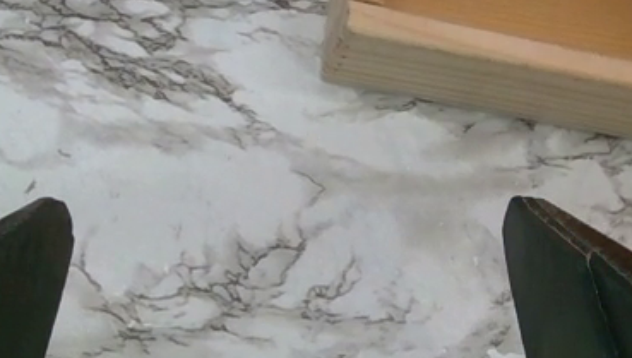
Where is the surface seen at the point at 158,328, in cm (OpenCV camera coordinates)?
(-6.5, 6.1, 31.2)

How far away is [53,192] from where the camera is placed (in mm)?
319

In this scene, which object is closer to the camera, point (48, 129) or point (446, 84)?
point (48, 129)

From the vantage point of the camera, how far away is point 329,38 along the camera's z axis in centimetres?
35.2

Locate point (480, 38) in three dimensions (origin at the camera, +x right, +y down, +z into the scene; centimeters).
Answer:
(7.4, -6.3, 32.7)

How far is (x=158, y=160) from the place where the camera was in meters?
0.333

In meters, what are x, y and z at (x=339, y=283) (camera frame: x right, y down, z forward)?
(0.011, 0.046, 0.334)

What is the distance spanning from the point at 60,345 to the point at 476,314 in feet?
0.592

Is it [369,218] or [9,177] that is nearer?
[9,177]

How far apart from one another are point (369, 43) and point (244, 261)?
11.0cm

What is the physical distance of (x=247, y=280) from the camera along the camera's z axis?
1.069 ft

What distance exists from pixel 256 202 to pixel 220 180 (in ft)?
0.063

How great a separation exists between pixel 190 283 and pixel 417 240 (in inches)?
4.14

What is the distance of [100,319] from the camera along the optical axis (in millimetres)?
308

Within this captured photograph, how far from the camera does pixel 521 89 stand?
34.9cm

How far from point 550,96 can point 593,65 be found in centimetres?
2.6

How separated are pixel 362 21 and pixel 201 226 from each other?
114 mm

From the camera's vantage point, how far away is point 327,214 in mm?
343

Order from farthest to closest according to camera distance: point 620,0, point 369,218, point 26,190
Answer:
1. point 620,0
2. point 369,218
3. point 26,190

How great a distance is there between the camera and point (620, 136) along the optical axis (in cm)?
38.7

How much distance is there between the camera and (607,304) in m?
0.100

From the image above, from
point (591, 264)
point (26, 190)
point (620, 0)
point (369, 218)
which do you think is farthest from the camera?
point (620, 0)

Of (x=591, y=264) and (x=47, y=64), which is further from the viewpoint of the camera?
(x=47, y=64)
